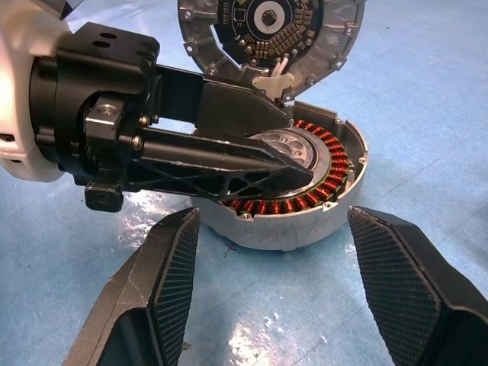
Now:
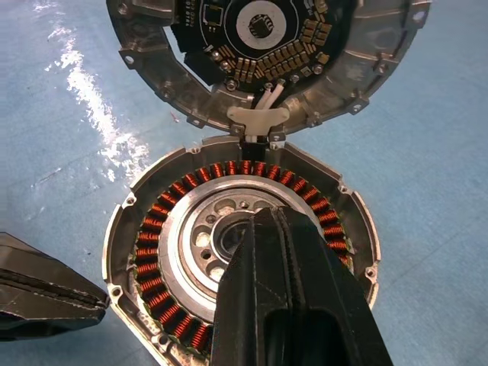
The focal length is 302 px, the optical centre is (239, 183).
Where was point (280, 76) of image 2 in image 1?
[285, 51]
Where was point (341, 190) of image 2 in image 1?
[338, 122]
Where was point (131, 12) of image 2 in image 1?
[192, 17]
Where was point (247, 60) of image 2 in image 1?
[262, 42]
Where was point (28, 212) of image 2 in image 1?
hidden
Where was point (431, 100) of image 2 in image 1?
[409, 81]
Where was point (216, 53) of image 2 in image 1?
[243, 40]
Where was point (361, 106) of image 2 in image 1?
[341, 63]
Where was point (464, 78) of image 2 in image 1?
[435, 65]
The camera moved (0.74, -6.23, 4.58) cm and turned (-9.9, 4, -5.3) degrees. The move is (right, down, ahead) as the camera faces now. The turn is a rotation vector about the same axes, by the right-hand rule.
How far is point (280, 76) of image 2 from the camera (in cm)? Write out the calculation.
In image 1: (285, 51)
Lens distortion: small
With the camera's turn undone = (285, 51) rotated by (9.9, -4, 5.3) degrees = (283, -11)
Disparity in y = -11 − 76 = -87 px
Pixels from centre = -11 − 183 = -194 px
Depth = (focal length × move down − pixels from centre × move ahead) ÷ disparity = (302 × (-6.23) − (-194) × 4.58) ÷ (-87) = (-1881.46 − (-888.52)) ÷ (-87) = -992.94 ÷ (-87) = 11.4 cm
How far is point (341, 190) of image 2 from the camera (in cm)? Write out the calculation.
In image 1: (338, 122)
Lens distortion: small
With the camera's turn undone = (338, 122) rotated by (9.9, -4, 5.3) degrees = (327, 76)
Disparity in y = 76 − 190 = -114 px
Pixels from centre = 76 − 183 = -107 px
Depth = (focal length × move down − pixels from centre × move ahead) ÷ disparity = (302 × (-6.23) − (-107) × 4.58) ÷ (-114) = (-1881.46 − (-490.06)) ÷ (-114) = -1391.4 ÷ (-114) = 12.2 cm
